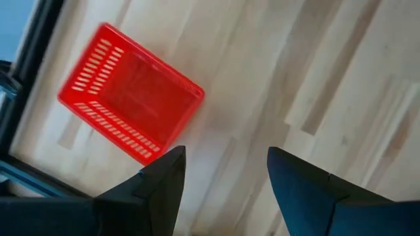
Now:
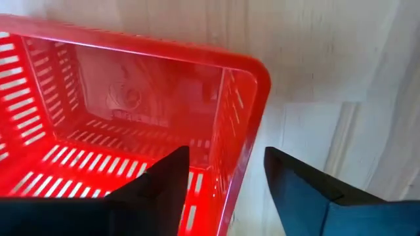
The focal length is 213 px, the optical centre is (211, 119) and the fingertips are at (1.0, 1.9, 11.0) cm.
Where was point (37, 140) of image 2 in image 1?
[92, 93]
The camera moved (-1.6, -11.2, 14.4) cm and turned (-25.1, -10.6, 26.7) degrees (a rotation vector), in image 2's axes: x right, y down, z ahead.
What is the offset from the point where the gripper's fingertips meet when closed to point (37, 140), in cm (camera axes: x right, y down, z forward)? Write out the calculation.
Match in image 1: (92, 93)
Lens distortion: small
Corrected for the turn = (92, 93) rotated by (25.1, 10.6, -26.7) degrees = (109, 49)
Parallax in y = 49 − 140 = -91 px
Pixels from centre = 49 − 119 = -70 px
Depth = (focal length × move down − pixels from centre × move ahead) / parallax = (213 × (-11.2) − (-70) × 14.4) / (-91) = (-2385.6 − (-1008)) / (-91) = -1377.6 / (-91) = 15.1 cm
Right of the camera ≈ -12.5 cm
Down from the camera ≈ 1.5 cm
From the fingertips = (right, down, depth) − fingertips = (-12.5, 1.5, 15.1) − (1.0, 1.9, 11.0) = (-13.5, -0.4, 4.1) cm
If I closed now, would that point be between the fingertips? no
